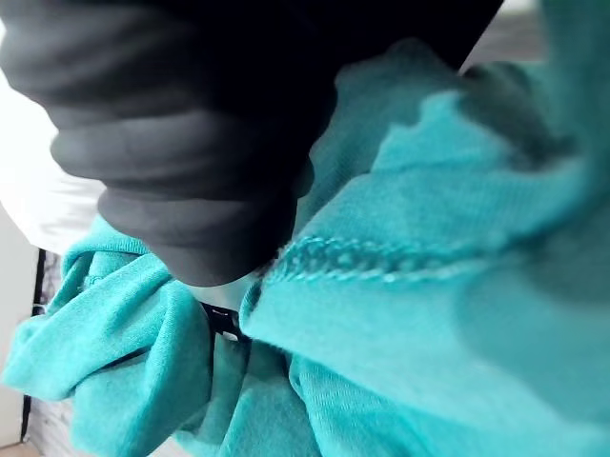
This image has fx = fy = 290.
<question>What's the distance to point (27, 347) from the camera position?
1) 0.129 m 2) 0.079 m</question>
<answer>2)</answer>
<question>For point (244, 322) and point (169, 117), how much farther from the camera is the first?
1) 0.100 m 2) 0.046 m 3) 0.021 m</question>
<answer>3)</answer>
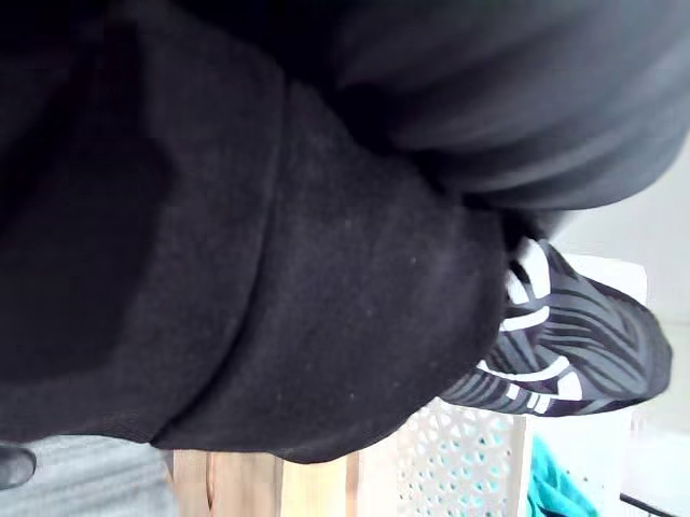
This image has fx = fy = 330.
<question>What's the distance to point (239, 424) from the camera position?
1) 0.130 m 2) 0.019 m 3) 0.069 m 4) 0.036 m</question>
<answer>3)</answer>
<question>For point (596, 453) and point (171, 227), how much farther from the camera is the first?
1) 0.643 m 2) 0.323 m</question>
<answer>2)</answer>
